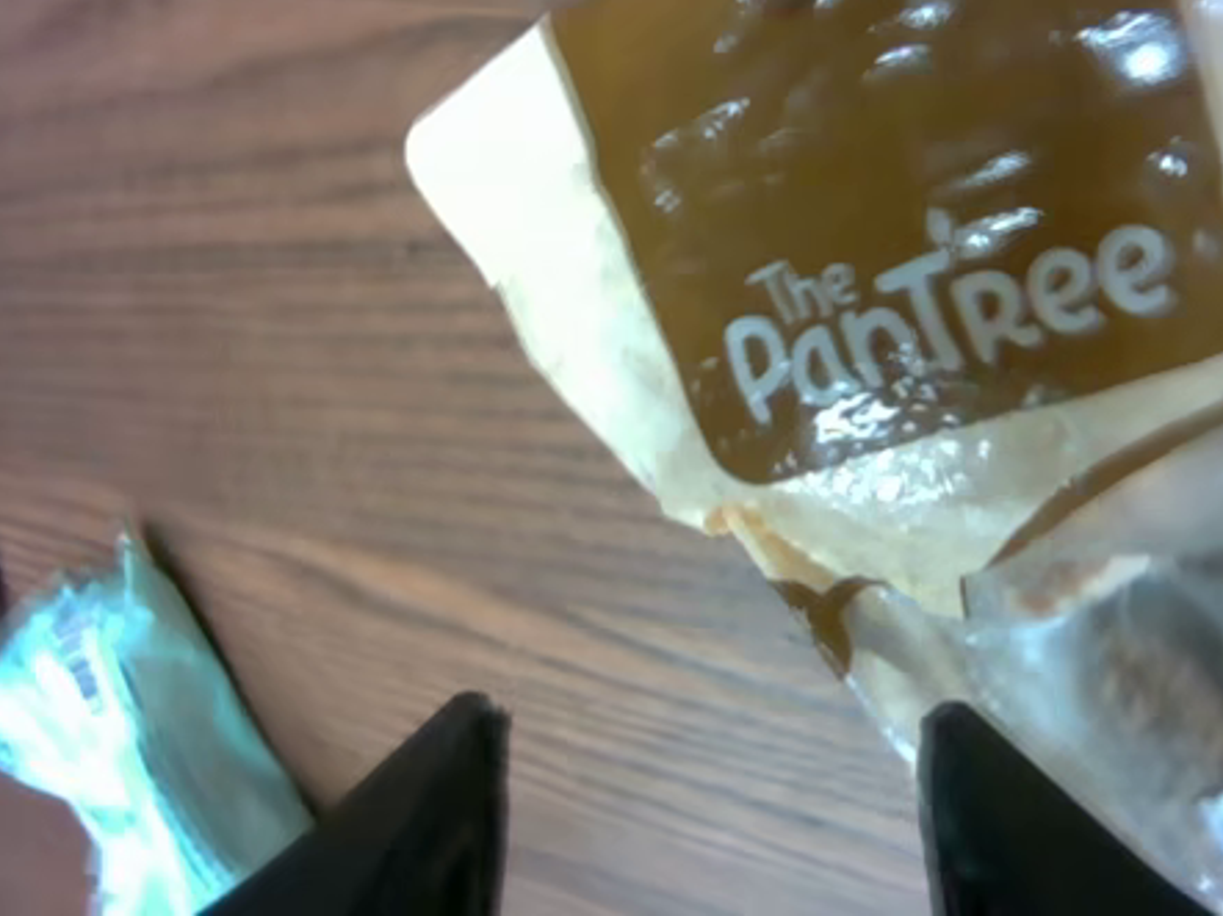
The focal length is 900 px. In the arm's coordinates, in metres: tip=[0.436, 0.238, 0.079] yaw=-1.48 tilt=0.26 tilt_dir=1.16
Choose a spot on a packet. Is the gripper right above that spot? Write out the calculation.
Packet: pixel (889, 195)
Where the gripper would land: (838, 468)
Offset right in the image ≈ 0.009 m
Offset up in the image ≈ 0.052 m
Image right, in the arm's axes = (cos(yaw), sin(yaw)) = (cos(-1.48), sin(-1.48)) = (0.091, -0.996)
Image up, in the arm's axes = (-sin(yaw), cos(yaw)) = (0.996, 0.091)
Move = offset right × image right + offset up × image up = 0.009 × (0.091, -0.996) + 0.052 × (0.996, 0.091) = (0.053, -0.004) m
Goal = tip + move = (0.436, 0.238) + (0.053, -0.004) = (0.489, 0.234) m
Distance to move = √(0.053² + (-0.004)²) = 0.053 m
Lined up (within 0.02 m)? 0.053 ≥ 0.02, so no
